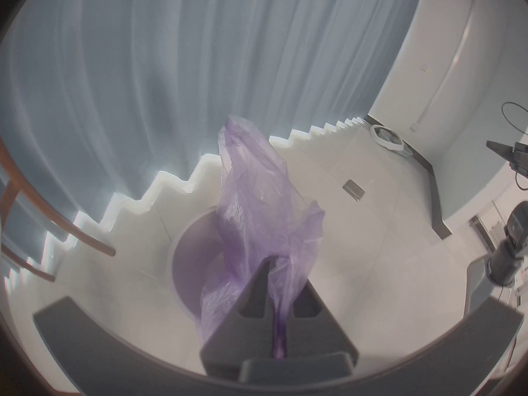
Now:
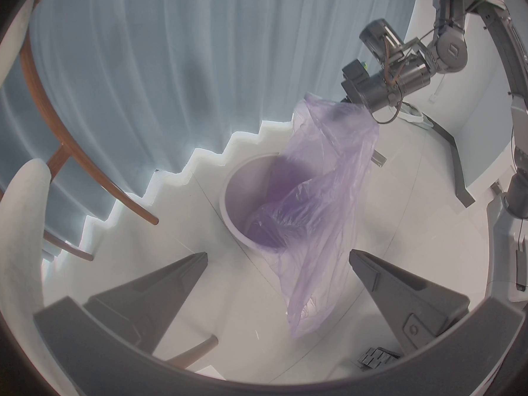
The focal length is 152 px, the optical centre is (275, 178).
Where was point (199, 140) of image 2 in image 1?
[163, 164]
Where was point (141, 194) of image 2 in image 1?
[98, 220]
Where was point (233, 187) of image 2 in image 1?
[185, 243]
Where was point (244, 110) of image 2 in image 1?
[215, 132]
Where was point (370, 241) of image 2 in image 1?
[342, 285]
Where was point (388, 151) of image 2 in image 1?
[365, 182]
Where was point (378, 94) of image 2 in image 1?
moved
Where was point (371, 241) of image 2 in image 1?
[343, 285]
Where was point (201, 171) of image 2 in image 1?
[163, 199]
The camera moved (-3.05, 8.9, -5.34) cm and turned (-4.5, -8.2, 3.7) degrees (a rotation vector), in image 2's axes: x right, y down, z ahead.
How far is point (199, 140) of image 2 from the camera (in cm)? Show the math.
Match in image 1: (163, 164)
Lens distortion: too large to triangulate
Depth by eye ≈ 60.2 cm
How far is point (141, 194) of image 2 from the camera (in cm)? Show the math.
Match in image 1: (98, 220)
Lens distortion: too large to triangulate
Depth by eye ≈ 46.2 cm
